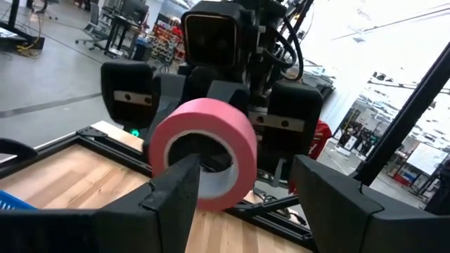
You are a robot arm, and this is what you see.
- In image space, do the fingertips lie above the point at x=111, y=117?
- no
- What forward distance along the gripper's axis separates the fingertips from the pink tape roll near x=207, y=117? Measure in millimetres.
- 16 millimetres
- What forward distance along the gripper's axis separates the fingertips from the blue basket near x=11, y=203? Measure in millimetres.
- 188 millimetres
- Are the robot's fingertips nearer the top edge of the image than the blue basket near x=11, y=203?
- yes
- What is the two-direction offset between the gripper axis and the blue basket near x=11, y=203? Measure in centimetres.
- left by 34.1 centimetres, down by 17.1 centimetres
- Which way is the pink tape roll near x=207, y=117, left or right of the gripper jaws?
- left
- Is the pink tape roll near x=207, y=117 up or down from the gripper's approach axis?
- up
